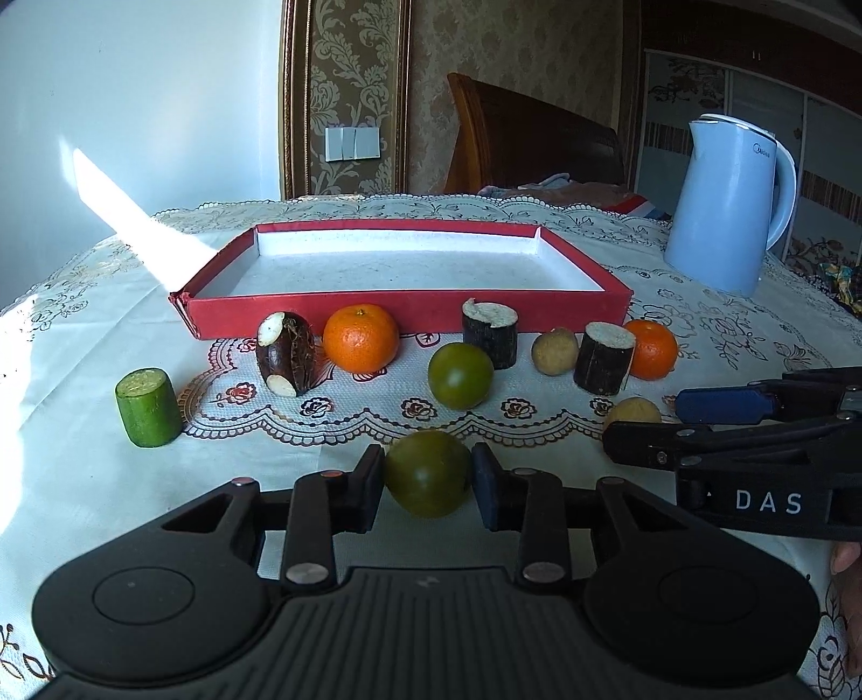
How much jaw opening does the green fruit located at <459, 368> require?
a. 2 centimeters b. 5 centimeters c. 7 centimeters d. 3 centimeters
d.
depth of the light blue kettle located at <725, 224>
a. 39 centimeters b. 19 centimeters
a.
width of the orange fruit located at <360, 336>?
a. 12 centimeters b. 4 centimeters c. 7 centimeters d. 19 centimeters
b.
